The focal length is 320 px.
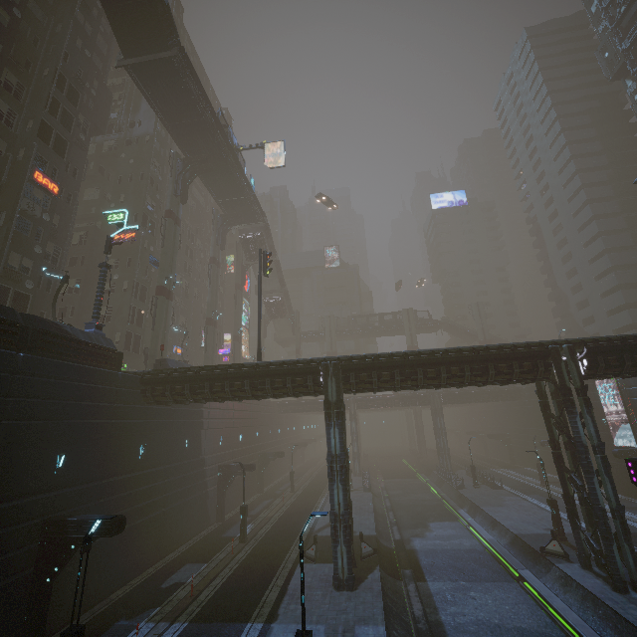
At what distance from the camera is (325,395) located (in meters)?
19.7

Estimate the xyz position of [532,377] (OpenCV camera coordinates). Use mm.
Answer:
(12480, 3446, 18531)

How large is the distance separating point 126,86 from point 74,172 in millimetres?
23722

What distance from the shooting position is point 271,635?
13.4 meters

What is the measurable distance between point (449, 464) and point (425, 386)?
36730 millimetres

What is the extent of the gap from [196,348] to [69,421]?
119 feet

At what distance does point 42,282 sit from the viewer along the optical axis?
26953 millimetres

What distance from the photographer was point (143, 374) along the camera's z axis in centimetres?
2189

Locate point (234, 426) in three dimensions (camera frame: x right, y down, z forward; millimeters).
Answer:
(-9432, 12111, 35719)

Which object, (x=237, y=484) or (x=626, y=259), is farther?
(x=626, y=259)

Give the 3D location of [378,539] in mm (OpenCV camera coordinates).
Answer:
(4608, 16948, 24375)

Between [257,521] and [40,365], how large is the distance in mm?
23382

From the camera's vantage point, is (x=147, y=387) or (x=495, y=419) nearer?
(x=147, y=387)

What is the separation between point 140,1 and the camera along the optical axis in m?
24.7

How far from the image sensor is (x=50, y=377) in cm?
1524

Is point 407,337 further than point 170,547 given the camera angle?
Yes

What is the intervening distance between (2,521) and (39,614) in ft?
14.5

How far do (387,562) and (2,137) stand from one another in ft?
139

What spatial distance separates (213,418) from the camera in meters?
31.0

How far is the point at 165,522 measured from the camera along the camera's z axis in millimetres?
22781

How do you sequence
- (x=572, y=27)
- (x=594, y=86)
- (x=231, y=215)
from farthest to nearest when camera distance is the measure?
(x=572, y=27)
(x=594, y=86)
(x=231, y=215)

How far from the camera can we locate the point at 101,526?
13.7m

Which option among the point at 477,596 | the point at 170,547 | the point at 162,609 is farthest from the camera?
the point at 170,547
